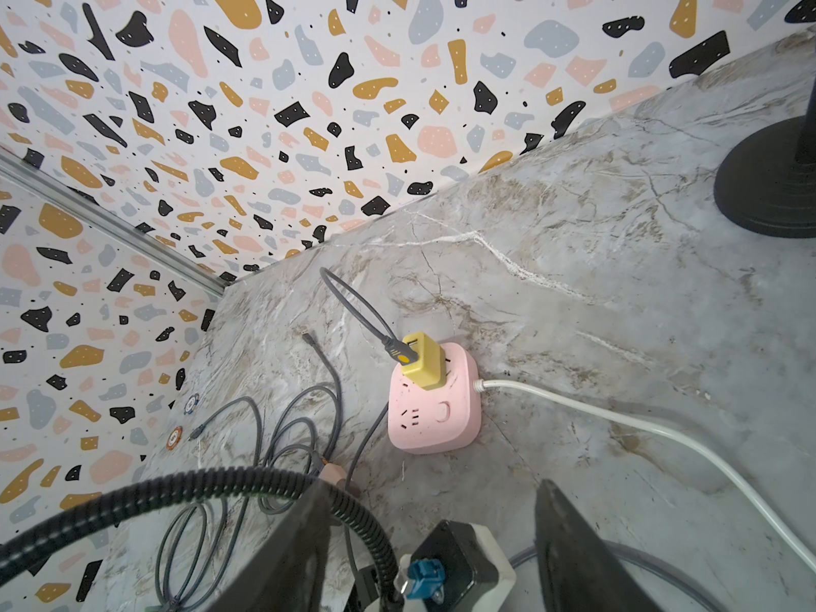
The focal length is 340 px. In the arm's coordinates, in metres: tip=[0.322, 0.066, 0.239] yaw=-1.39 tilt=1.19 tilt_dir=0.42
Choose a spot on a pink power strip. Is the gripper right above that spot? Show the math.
Pink power strip: at (434, 419)
Where the gripper would land: (594, 558)
Offset right in the image ≈ -0.114 m
Offset up in the image ≈ 0.105 m
Image right, in the arm's axes = (cos(yaw), sin(yaw)) = (cos(-1.39), sin(-1.39)) = (0.180, -0.984)
Image up, in the arm's axes = (-sin(yaw), cos(yaw)) = (0.984, 0.180)
Move = offset right * image right + offset up * image up = -0.114 * (0.180, -0.984) + 0.105 * (0.984, 0.180) = (0.083, 0.131) m
Goal = tip + move = (0.322, 0.066) + (0.083, 0.131) = (0.405, 0.197) m
Distance to move = sqrt(0.083^2 + 0.131^2) = 0.155 m
Lined up (within 0.02 m)? 0.155 >= 0.02, so no
